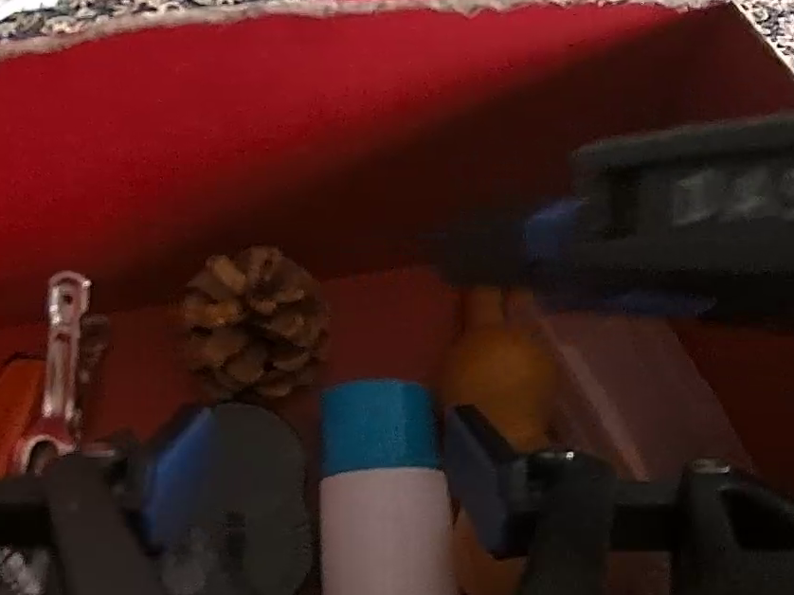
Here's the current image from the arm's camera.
Looking at the image, the red cardboard box seen at (97, 177) is positioned relative to the pine cone in this vertical direction: up.
The pine cone is placed, relative to the blue cap seen at (380, 427), to the left in this shot.
The side of the image the pale flat box seen at (637, 386) must move toward to reach the metal clip is the left.
The horizontal direction the red cardboard box seen at (97, 177) must move in the image to reach the blue cap seen at (380, 427) is right.
Sliding the blue cap seen at (380, 427) over to the pine cone would move it in the image in this vertical direction: up.
In this shot, the vertical image direction of the pale flat box seen at (637, 386) with respect to the red cardboard box seen at (97, 177) is down.
